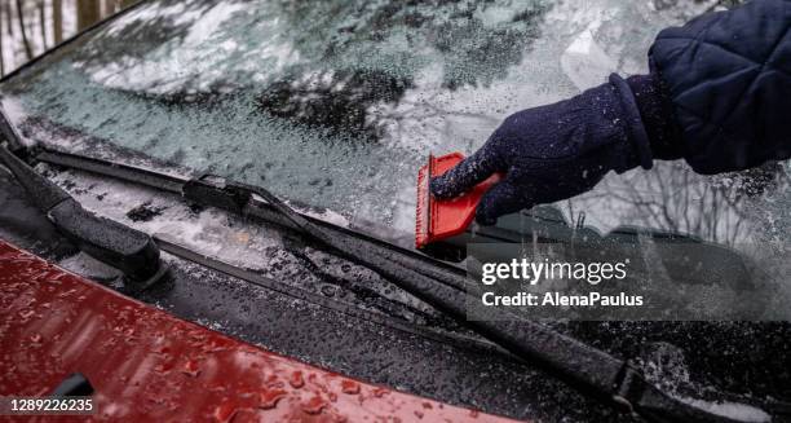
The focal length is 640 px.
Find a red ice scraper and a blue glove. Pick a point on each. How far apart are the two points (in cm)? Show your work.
Red ice scraper: pixel (445, 210), depth ≈ 62.6 cm
Blue glove: pixel (557, 150), depth ≈ 60.3 cm
Gap across the image ≈ 11.8 cm
Depth gap = 62.6 - 60.3 = 2.3 cm
Total distance = √(gap across the image² + depth gap²) = √(11.8² + 2.3²) = 12.0 cm
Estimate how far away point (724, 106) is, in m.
0.566
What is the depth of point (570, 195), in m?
0.618
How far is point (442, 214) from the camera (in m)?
0.621
